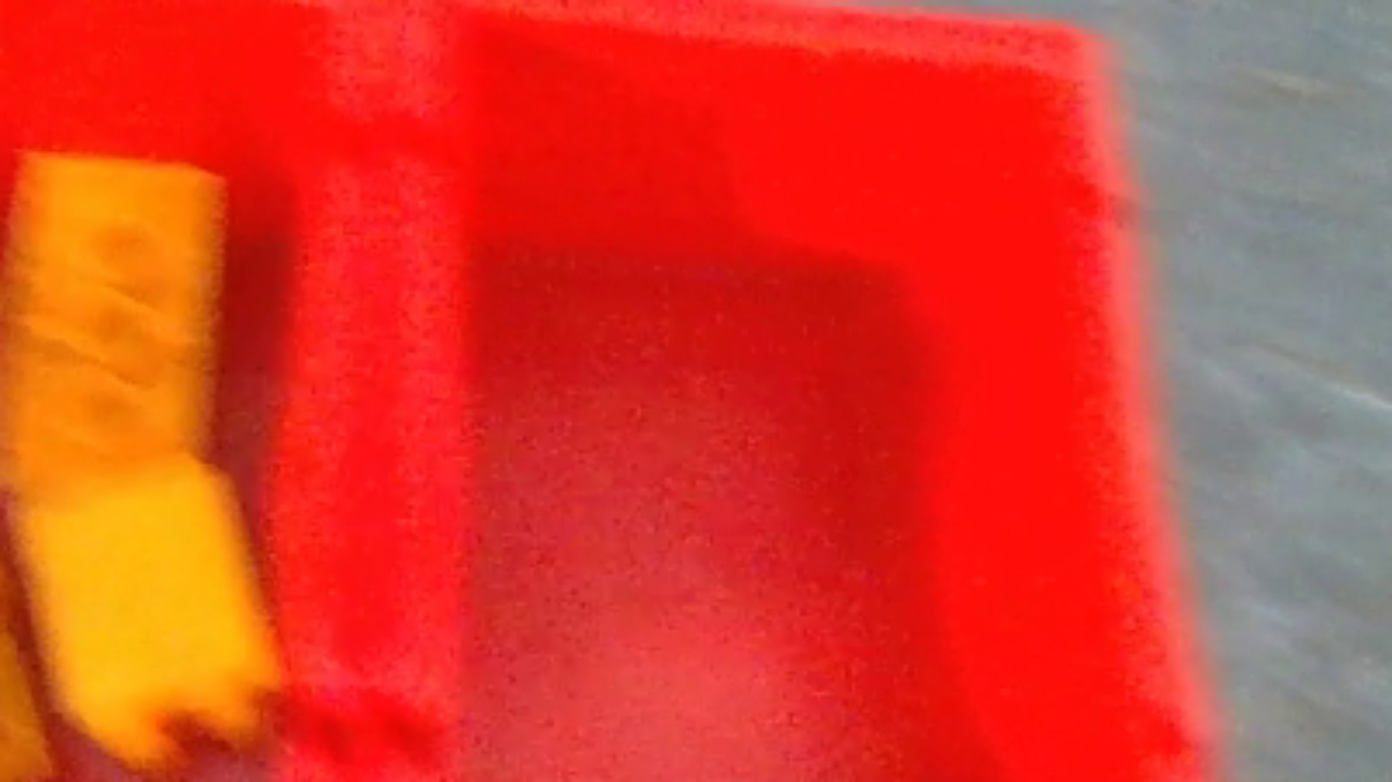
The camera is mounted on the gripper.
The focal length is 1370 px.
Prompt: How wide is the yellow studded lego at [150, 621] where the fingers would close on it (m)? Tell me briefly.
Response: roughly 0.035 meters

